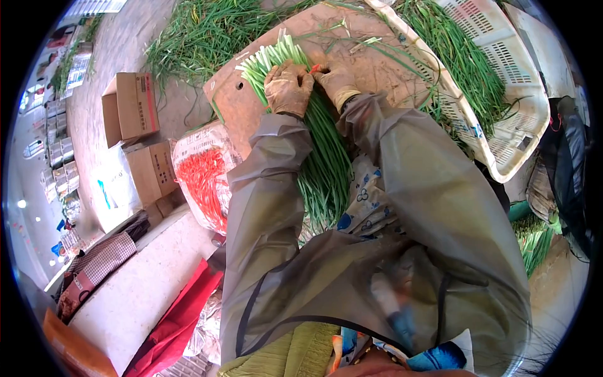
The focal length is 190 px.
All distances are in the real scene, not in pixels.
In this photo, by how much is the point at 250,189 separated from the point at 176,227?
2.271 feet

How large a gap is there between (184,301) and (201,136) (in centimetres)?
72.2

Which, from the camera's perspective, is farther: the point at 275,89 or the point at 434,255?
the point at 275,89

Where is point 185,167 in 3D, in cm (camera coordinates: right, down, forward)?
(-48.6, -9.5, 67.9)

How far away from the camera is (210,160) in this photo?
64.9 cm

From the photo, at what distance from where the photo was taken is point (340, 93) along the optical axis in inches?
12.25

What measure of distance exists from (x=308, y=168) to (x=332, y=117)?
124mm

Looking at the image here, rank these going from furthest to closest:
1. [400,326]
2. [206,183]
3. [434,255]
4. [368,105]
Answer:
[206,183] → [368,105] → [434,255] → [400,326]

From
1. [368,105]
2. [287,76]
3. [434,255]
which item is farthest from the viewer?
[287,76]

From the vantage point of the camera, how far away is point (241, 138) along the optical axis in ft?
1.620

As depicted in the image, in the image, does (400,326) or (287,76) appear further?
(287,76)

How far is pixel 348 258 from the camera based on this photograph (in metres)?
0.266

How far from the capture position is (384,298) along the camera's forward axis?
17.9cm

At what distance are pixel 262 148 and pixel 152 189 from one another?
0.910m

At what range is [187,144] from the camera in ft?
2.295

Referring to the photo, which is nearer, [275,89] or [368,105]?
[368,105]

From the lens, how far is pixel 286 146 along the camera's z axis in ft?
1.073

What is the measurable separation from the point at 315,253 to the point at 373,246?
3.76 inches

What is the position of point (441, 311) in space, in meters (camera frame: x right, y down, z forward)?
(0.121, 0.106, 0.112)

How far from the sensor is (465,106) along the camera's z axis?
11.76 inches

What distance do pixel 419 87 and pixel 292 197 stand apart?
387mm

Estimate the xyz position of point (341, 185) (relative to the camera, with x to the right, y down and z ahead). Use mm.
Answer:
(82, -12, 417)

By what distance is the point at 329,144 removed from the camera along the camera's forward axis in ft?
1.262
